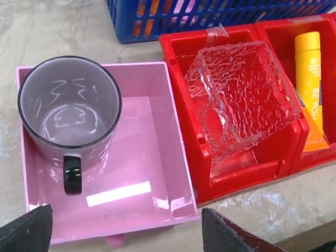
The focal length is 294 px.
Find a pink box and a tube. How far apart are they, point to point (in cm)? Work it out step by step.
Pink box: pixel (137, 156), depth ≈ 34.4 cm
Tube: pixel (311, 82), depth ≈ 36.9 cm
Difference across the image ≈ 24.1 cm
Depth difference = 36.9 - 34.4 = 2.5 cm
Total distance = √(difference across the image² + depth difference²) = √(24.1² + 2.5²) = 24.2 cm
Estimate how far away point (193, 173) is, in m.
0.308
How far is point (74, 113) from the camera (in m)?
0.328
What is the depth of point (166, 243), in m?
0.327
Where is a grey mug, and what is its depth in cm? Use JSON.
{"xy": [70, 107], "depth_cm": 32.7}
